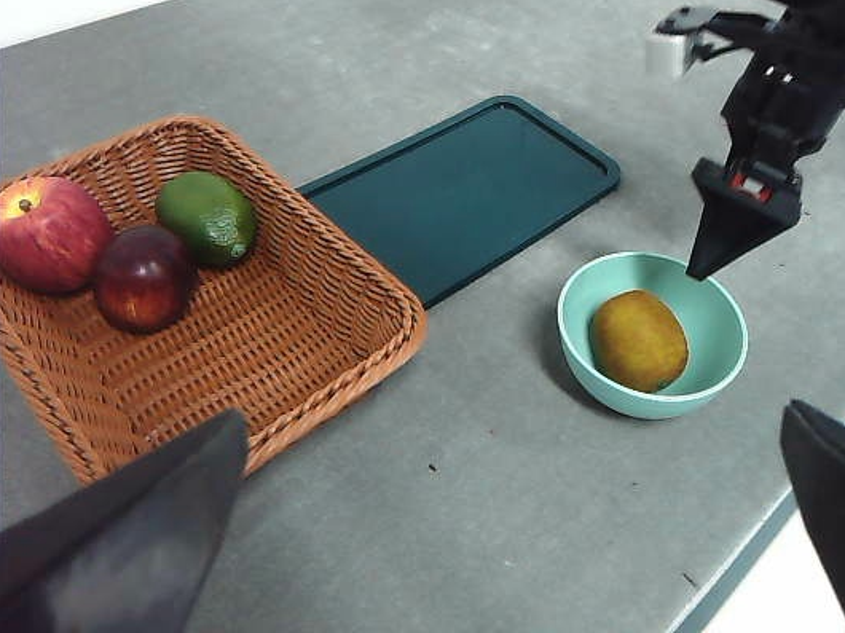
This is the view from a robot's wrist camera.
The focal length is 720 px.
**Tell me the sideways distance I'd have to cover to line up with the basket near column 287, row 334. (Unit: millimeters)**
156 mm to the left

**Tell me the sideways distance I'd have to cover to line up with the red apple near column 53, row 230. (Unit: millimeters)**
289 mm to the left

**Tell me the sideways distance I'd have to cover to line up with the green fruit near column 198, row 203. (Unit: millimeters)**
216 mm to the left

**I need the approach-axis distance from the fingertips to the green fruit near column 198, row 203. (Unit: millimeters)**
365 mm

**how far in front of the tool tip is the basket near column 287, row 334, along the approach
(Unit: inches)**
13.1 in

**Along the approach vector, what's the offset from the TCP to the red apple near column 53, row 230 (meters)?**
0.322 m

